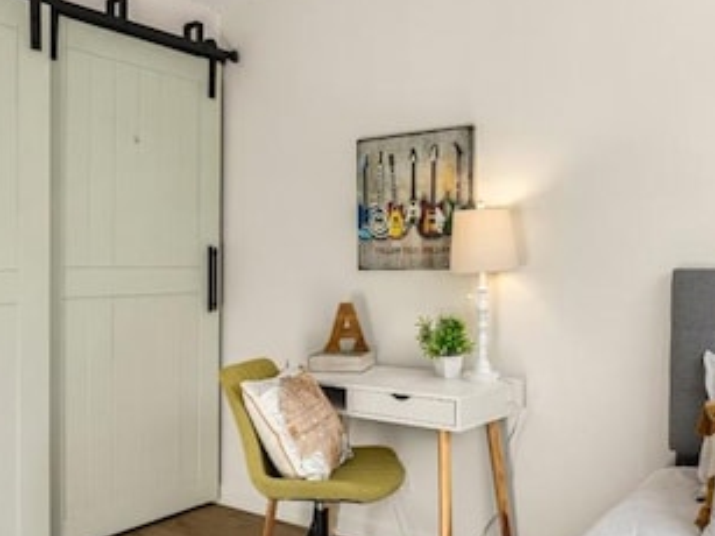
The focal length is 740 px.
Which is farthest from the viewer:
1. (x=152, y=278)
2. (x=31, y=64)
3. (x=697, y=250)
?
(x=152, y=278)

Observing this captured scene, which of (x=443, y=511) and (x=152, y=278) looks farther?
(x=152, y=278)

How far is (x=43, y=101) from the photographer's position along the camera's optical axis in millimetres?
3001

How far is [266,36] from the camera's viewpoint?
3.65 meters

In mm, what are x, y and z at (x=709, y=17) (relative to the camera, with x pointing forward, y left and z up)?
(2364, -1153, 819)

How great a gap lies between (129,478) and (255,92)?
1.90m

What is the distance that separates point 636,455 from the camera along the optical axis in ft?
8.21

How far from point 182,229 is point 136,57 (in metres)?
0.80

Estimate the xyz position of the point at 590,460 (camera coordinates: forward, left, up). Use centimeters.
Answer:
(260, -84, -69)

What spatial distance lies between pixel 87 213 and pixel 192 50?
95cm

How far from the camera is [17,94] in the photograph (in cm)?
293

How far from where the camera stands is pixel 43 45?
9.92 ft

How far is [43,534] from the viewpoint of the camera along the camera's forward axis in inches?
118

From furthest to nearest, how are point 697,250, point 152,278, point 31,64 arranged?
point 152,278, point 31,64, point 697,250

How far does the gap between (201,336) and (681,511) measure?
2.48 m

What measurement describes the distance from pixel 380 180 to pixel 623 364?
1.26m

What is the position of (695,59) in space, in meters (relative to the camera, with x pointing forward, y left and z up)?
(2.39, -1.12, 0.69)

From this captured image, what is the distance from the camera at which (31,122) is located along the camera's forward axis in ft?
9.74

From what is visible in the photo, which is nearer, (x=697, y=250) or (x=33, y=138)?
(x=697, y=250)

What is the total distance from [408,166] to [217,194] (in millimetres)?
1161

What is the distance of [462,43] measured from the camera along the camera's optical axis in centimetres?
295

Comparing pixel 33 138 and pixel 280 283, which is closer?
pixel 33 138

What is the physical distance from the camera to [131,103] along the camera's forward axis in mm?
3418
